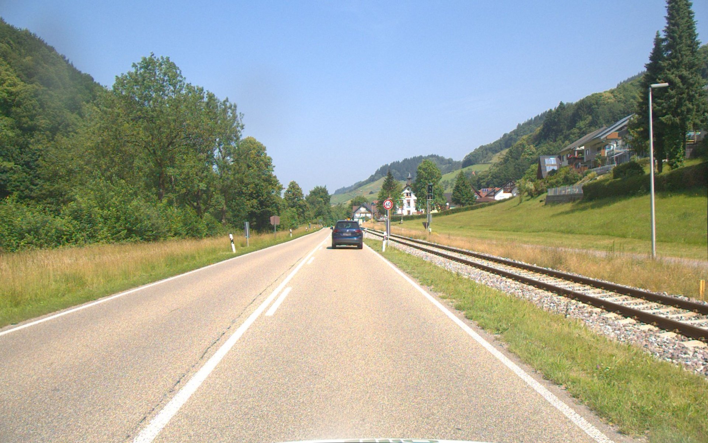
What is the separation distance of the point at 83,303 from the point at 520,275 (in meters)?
14.1

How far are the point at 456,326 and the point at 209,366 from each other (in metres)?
4.12

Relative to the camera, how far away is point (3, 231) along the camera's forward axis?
3303cm

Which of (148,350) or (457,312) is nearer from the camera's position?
(148,350)

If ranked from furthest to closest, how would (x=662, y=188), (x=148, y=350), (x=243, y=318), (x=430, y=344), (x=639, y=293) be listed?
(x=662, y=188), (x=639, y=293), (x=243, y=318), (x=430, y=344), (x=148, y=350)

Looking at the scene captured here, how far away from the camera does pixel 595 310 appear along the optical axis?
1237cm

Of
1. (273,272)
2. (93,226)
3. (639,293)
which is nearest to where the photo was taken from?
(639,293)

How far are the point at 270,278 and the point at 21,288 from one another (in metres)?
6.78

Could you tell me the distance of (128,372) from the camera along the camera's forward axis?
6.20 metres

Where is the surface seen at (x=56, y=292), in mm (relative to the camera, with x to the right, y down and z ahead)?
(-6452, 1514, 12663)

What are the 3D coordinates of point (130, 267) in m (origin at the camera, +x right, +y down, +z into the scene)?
(-6.69, 1.36, 17.35)

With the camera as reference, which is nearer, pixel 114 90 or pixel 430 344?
pixel 430 344

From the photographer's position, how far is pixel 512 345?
7.59m

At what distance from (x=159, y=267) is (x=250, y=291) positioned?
729 centimetres

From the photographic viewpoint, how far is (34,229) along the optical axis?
3635 cm

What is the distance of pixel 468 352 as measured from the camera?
7.31 metres

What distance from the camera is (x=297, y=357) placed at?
22.7 feet

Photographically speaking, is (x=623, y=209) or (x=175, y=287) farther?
(x=623, y=209)

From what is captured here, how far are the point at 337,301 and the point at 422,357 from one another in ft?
16.4

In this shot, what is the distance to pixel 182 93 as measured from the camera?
54.4 m

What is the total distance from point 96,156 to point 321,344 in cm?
5432

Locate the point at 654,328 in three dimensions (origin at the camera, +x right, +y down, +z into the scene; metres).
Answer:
(4.89, 1.73, 9.87)

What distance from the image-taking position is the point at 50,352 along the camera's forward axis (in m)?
7.30
